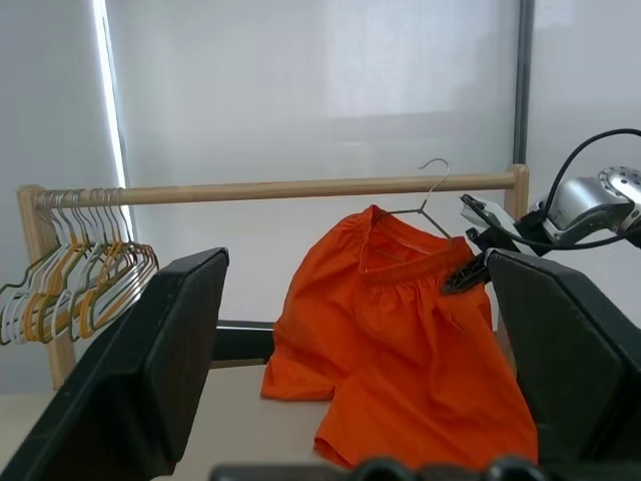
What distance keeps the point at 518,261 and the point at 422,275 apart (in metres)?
0.461

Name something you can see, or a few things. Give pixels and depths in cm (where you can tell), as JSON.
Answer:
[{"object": "orange shorts", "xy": [402, 332], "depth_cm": 54.6}, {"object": "thin wire hanger", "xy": [425, 196]}, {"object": "wooden rail", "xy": [270, 187], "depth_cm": 69.5}]

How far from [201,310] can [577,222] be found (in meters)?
0.443

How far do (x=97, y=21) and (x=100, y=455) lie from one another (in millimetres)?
1489

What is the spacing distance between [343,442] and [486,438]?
0.181 meters

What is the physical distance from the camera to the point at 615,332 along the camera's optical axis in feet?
0.214

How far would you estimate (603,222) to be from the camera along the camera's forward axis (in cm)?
40.8

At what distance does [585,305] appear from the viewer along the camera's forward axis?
2.77 inches

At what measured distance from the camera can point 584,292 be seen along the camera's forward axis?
0.074 meters

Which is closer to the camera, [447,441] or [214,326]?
[214,326]

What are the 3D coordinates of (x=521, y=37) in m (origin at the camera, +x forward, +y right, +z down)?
(1.094, 0.567, -0.570)

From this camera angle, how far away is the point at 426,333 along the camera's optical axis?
1.734 feet

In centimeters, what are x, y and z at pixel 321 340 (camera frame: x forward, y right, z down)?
(60.2, 0.4, 15.1)

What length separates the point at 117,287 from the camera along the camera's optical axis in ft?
2.147

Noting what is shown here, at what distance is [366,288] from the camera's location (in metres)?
0.578

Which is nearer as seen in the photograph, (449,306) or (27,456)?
(27,456)

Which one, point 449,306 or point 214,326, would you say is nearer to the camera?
point 214,326

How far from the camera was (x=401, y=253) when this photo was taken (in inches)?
23.32
